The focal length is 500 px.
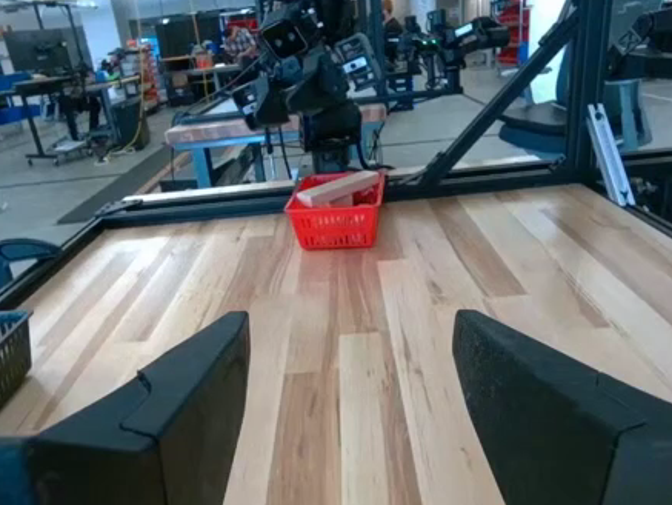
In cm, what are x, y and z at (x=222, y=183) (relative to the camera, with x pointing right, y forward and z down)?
(-51.1, 220.5, -30.6)

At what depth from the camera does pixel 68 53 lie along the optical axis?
12.485 ft

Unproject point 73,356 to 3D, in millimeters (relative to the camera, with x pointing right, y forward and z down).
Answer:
(-243, 447, 96)

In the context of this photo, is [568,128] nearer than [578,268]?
No

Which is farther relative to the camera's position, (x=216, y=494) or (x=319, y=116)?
(x=319, y=116)

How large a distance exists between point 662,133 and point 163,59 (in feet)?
11.610

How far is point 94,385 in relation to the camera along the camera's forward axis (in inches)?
15.92

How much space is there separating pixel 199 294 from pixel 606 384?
50.4 cm

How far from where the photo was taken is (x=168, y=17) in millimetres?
3949

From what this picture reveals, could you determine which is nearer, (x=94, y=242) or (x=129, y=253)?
(x=129, y=253)

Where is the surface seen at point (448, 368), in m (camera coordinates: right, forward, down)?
(0.085, 0.385, 0.089)

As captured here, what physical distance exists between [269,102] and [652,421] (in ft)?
1.935

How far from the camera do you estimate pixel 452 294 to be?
48.7 cm

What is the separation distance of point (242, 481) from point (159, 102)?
14.200 ft

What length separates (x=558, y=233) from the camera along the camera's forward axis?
1.961 ft

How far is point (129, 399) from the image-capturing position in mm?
65

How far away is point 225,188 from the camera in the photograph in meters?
0.850

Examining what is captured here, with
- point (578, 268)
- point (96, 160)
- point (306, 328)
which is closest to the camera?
point (306, 328)

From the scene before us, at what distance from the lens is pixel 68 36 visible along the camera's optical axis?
3790 mm

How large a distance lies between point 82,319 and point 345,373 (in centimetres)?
30.1

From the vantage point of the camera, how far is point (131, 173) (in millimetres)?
3733

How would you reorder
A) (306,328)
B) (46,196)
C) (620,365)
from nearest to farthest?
(620,365)
(306,328)
(46,196)

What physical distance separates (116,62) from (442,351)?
13.913 feet
